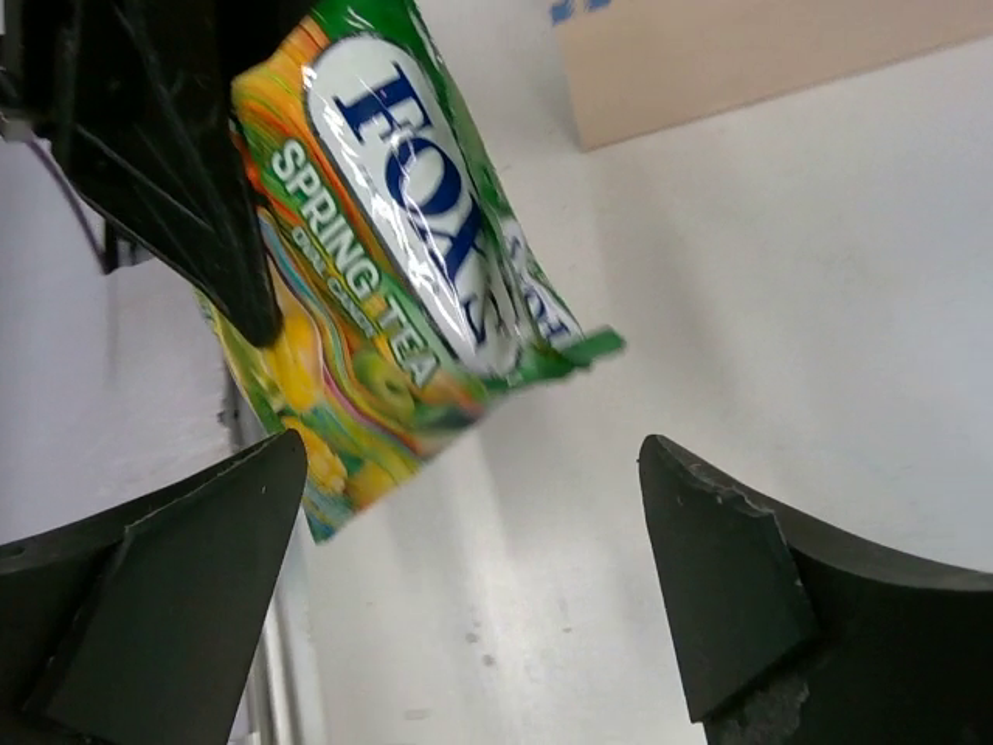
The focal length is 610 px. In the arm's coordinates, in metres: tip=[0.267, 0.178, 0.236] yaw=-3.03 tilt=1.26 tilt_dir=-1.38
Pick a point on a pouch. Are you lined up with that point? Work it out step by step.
Pouch: at (388, 249)
Going straight down, the gripper lands at: (575, 543)
Gap right in the picture ≈ -0.019 m
Gap up in the picture ≈ 0.050 m
Picture right, in the arm's axes = (cos(yaw), sin(yaw)) = (cos(-3.03), sin(-3.03)) = (-0.994, -0.111)
Picture up, in the arm's axes = (-sin(yaw), cos(yaw)) = (0.111, -0.994)
Move = gap right × picture right + gap up × picture up = -0.019 × (-0.994, -0.111) + 0.050 × (0.111, -0.994) = (0.024, -0.048) m
Goal = tip + move = (0.267, 0.178) + (0.024, -0.048) = (0.291, 0.130) m
Distance to move = √(0.024² + (-0.048)²) = 0.054 m
Lined up (within 0.02 m)? 0.054 ≥ 0.02, so no
